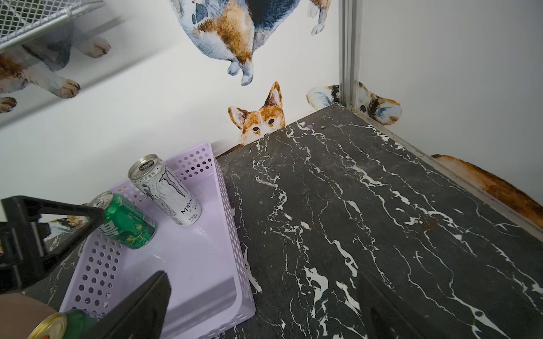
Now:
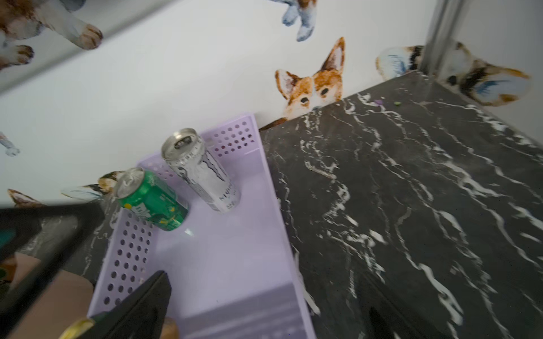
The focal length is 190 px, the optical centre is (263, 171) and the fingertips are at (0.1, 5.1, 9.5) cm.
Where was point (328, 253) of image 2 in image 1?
[270, 244]
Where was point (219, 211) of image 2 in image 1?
[182, 224]
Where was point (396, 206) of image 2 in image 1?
[319, 201]
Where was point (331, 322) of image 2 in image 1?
[270, 296]
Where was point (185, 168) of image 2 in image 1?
[148, 185]
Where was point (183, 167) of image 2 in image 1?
[147, 184]
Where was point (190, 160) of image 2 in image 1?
[152, 178]
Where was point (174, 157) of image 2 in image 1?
[139, 176]
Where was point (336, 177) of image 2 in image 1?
[278, 185]
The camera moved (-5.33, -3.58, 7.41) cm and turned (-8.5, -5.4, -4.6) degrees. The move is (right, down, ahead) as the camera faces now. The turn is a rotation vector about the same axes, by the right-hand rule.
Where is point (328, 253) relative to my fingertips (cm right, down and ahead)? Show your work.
In image 1: (270, 244)
Lens distortion: small
Corrected for the turn = (270, 244) rotated by (8.5, 5.4, 4.6) degrees = (283, 215)
Disparity in x = 283 - 328 = -45 px
Pixels from centre = 283 - 263 = 20 px
Depth = (focal length · move right - pixels from centre · move ahead) / disparity = (190 · (-5.33) - 20 · 7.41) / (-45) = (-1012.7 - 148.2) / (-45) = -1160.9 / (-45) = 25.8 cm
Right of the camera ≈ 8.9 cm
Down from the camera ≈ 10.4 cm
From the fingertips = (right, down, depth) - fingertips = (8.9, 10.4, 25.8) - (0.1, 5.1, 9.5) = (8.8, 5.3, 16.3) cm
If I closed now, would that point be between the fingertips? no
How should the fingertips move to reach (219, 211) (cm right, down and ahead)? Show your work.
In image 1: (182, 224)
Lens distortion: small, but non-square pixels can throw off triangulation
Depth by eye ≈ 33.7 cm
Right of the camera ≈ -7.7 cm
Down from the camera ≈ 6.6 cm
From the fingertips = (right, down, depth) - fingertips = (-7.7, 6.6, 33.7) - (0.1, 5.1, 9.5) = (-7.8, 1.5, 24.2) cm
If I closed now, would that point be between the fingertips? no
